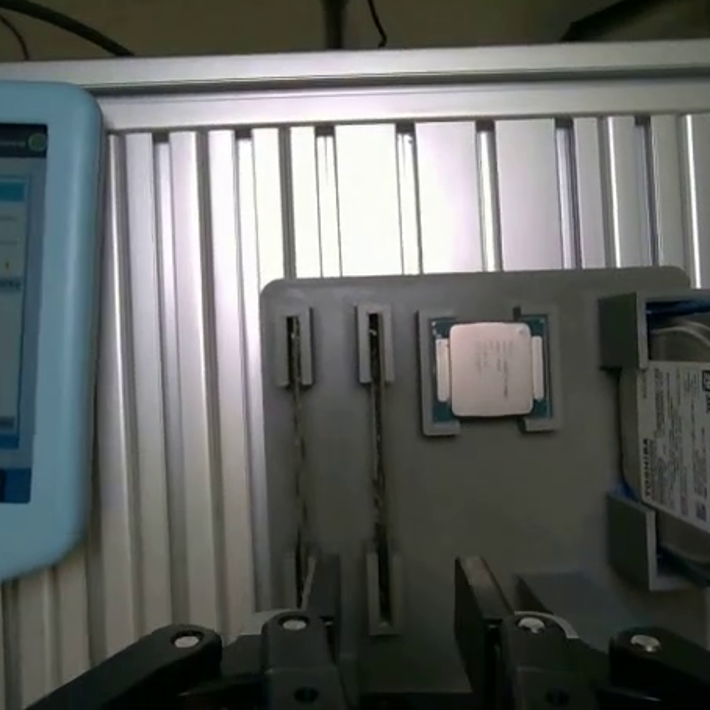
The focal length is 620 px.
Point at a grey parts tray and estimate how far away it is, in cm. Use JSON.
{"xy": [510, 491], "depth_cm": 29.1}
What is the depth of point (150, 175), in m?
0.300
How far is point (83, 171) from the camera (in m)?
0.268
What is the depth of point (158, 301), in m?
0.300
